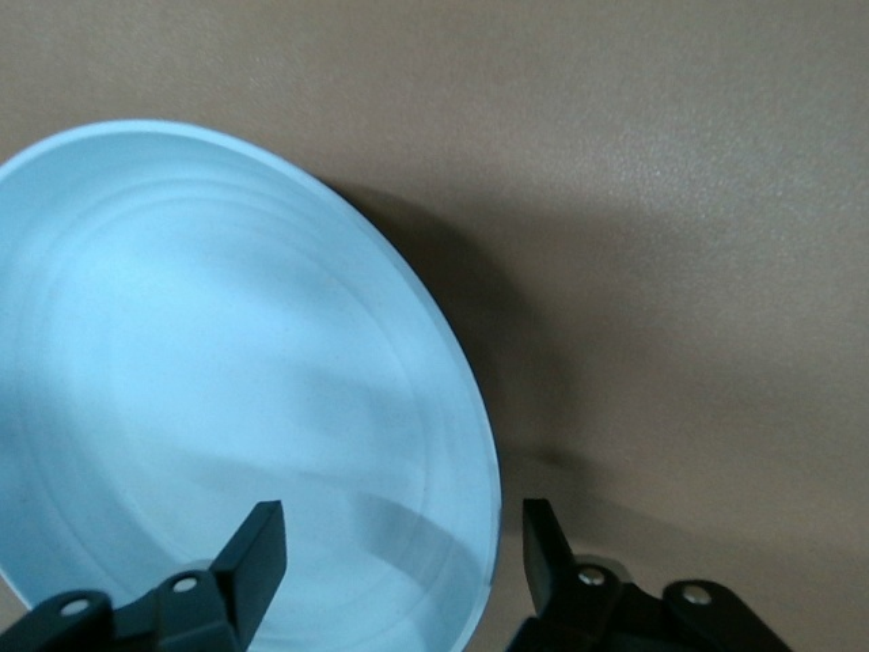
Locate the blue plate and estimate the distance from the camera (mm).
[205, 382], 183 millimetres
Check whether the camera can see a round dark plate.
No.
